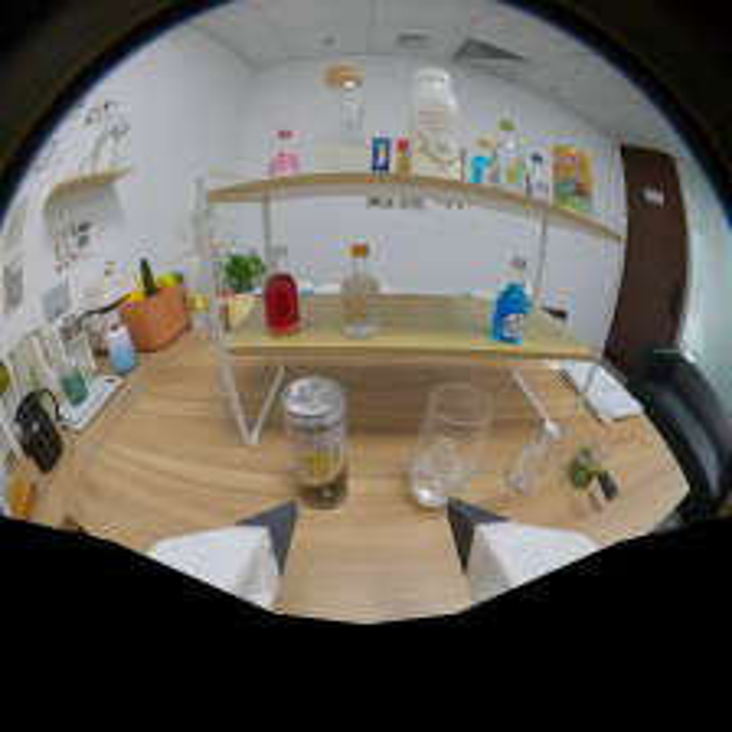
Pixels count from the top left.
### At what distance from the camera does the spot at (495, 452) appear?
37cm

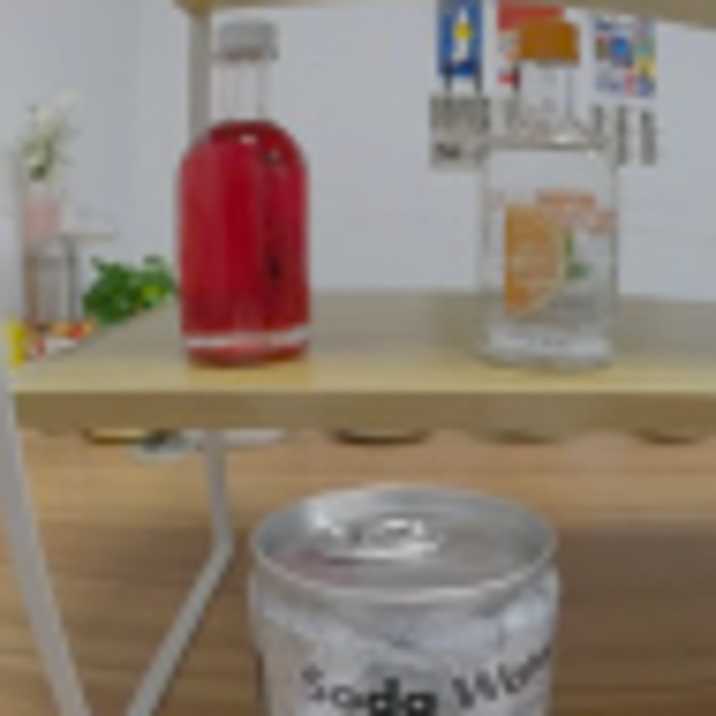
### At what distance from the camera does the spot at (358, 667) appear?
8cm

